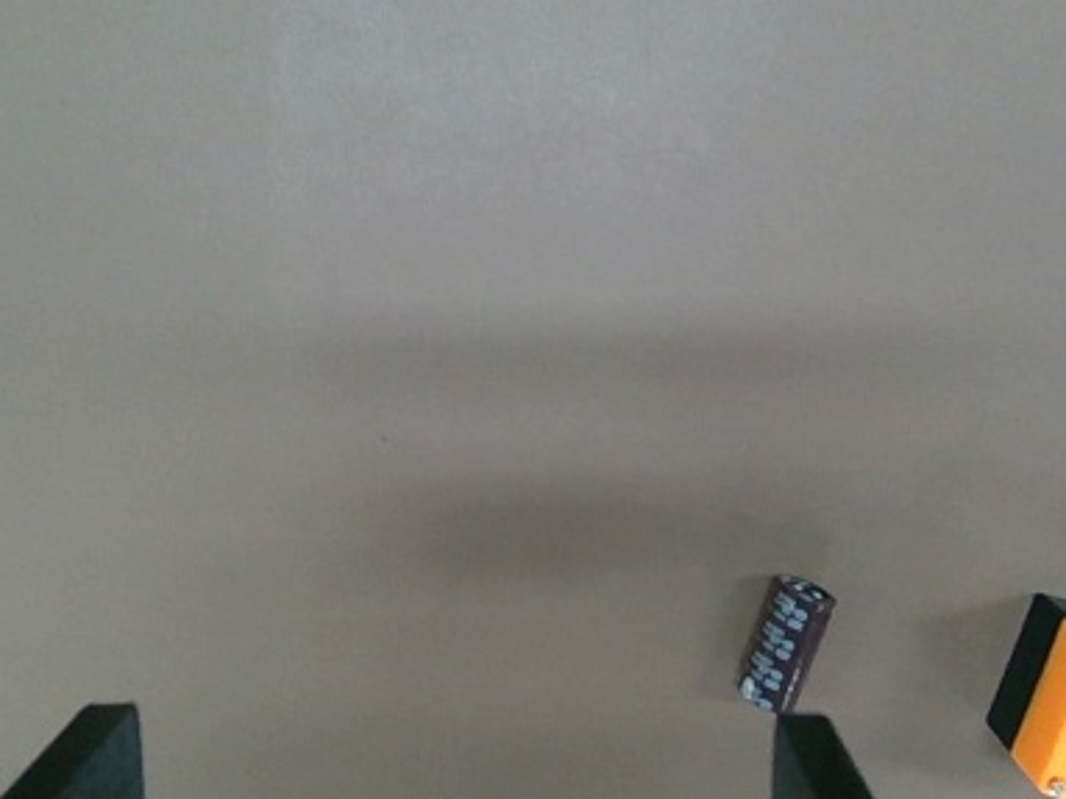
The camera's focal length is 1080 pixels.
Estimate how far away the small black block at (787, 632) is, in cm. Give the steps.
Actual size ≈ 6.7 cm
Opposite edges: (760, 708), (807, 580)
Size in pixels = √((807 - 760)² + (708 - 580)²) = 136 px
Depth = focal length × actual size / size in pixels = 1080 × 6.7 / 136 = 53.2 cm
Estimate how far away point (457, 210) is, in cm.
51.4
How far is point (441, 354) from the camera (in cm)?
52.6
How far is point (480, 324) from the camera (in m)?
0.523
